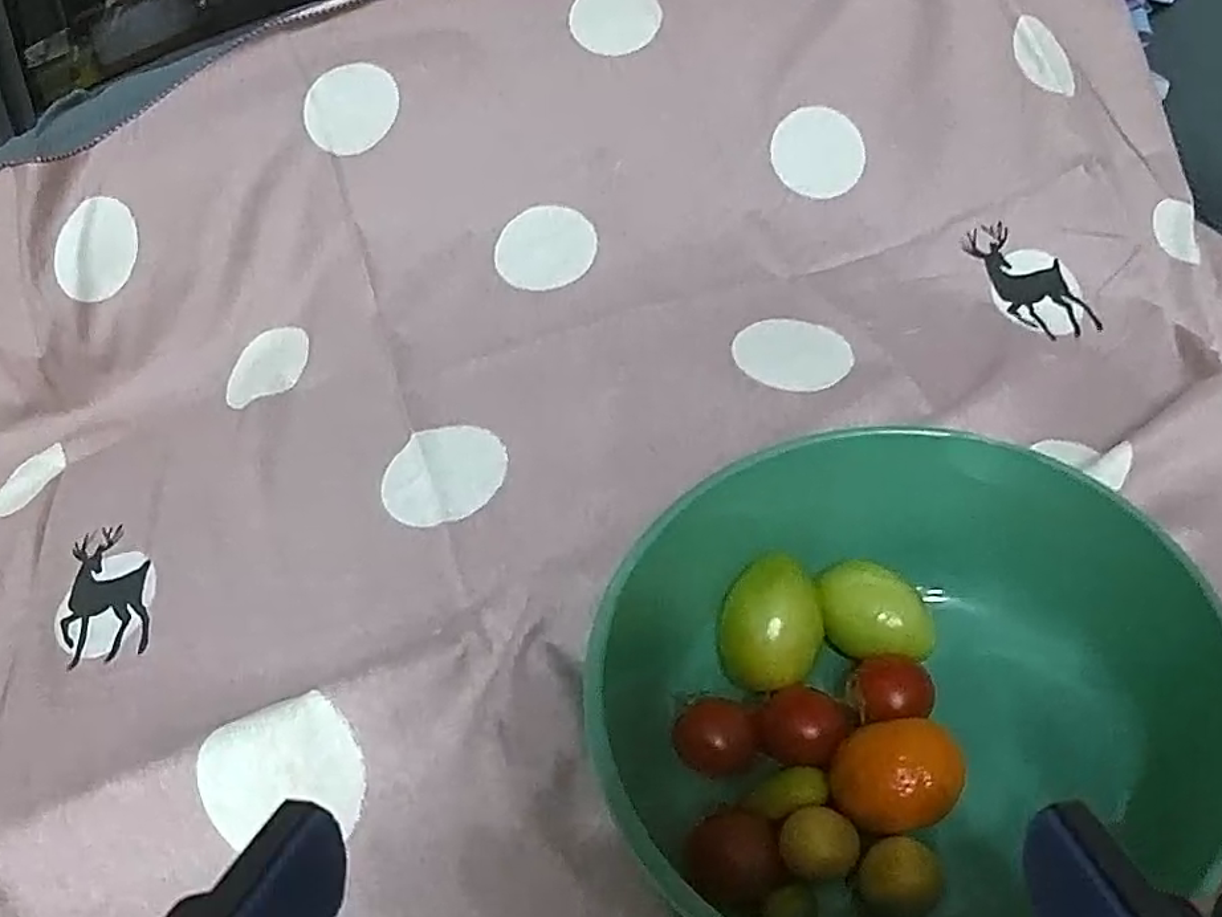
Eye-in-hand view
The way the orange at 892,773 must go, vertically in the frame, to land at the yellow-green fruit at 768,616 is up.
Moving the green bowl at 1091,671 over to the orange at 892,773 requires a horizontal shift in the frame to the left.
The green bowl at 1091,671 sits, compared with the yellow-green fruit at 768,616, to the right in the photo.
